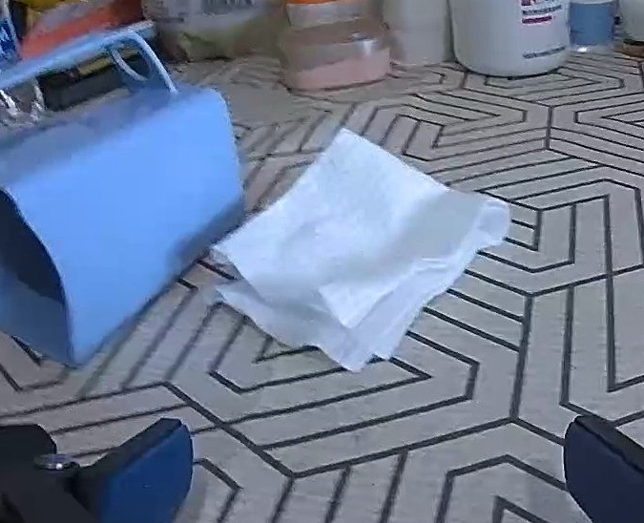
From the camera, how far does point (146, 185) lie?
9.83 inches

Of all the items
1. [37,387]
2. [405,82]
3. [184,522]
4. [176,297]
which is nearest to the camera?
[184,522]

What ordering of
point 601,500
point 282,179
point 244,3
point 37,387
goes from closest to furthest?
point 601,500, point 37,387, point 282,179, point 244,3

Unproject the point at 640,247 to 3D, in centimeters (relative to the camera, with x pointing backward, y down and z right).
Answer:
(-24.8, -0.5, 11.9)

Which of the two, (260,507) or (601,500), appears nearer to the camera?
(601,500)

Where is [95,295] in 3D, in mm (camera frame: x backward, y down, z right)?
(-237, 11, -78)

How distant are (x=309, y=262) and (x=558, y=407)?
10.2 centimetres

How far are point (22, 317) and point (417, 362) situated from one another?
0.156 m

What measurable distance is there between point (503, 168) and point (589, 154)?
4.4cm

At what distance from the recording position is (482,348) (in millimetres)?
217

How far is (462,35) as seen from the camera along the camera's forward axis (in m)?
0.424

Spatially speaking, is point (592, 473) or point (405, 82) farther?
point (405, 82)

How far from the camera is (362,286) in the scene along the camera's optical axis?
22.5 centimetres

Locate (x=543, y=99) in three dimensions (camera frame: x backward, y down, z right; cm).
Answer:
(-38.3, -9.2, 12.4)

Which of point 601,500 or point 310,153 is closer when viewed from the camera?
point 601,500

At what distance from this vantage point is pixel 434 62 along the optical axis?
0.456 meters

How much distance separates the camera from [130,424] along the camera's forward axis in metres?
0.213

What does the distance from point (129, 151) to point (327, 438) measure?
4.78 inches

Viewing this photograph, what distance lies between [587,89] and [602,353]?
9.24 inches

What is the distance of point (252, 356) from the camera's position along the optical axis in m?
0.232

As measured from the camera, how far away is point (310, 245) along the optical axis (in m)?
0.259

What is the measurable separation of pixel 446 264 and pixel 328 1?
307 mm

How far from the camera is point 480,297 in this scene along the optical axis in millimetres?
239
